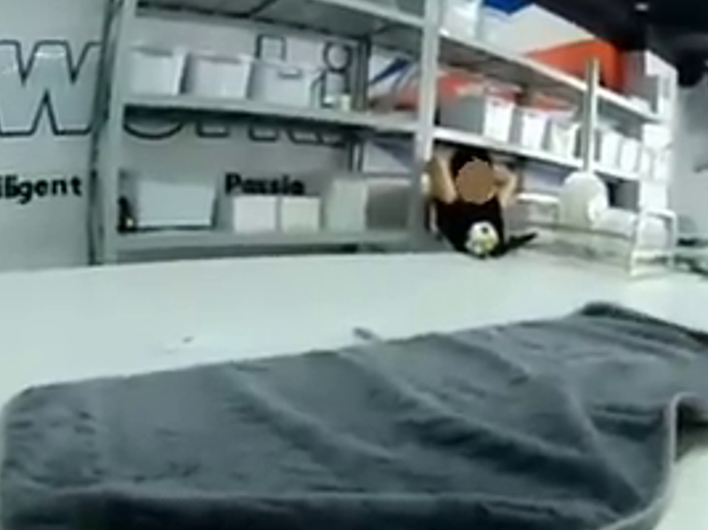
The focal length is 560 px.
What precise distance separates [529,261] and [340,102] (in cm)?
183.4

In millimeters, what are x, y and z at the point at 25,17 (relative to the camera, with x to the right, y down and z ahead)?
(-1568, -1202, 2143)

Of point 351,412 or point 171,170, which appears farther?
point 171,170

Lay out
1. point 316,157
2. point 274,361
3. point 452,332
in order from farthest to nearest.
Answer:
point 316,157 → point 452,332 → point 274,361

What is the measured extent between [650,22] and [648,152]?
4.204 feet

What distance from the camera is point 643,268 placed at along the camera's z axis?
1.314 meters

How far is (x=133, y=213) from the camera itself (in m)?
2.326

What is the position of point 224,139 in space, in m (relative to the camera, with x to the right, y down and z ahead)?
(-0.685, -0.665, 2.855)

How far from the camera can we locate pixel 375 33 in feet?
9.951

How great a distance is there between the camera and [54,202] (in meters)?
2.386

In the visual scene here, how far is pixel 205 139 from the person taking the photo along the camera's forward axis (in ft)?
9.181

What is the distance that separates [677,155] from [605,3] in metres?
2.175

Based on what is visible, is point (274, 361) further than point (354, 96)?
No

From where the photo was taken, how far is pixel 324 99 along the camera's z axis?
318.7 cm

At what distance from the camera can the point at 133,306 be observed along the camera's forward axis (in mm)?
691

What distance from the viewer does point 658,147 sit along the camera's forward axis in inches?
185.56

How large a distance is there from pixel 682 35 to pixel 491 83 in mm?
2397
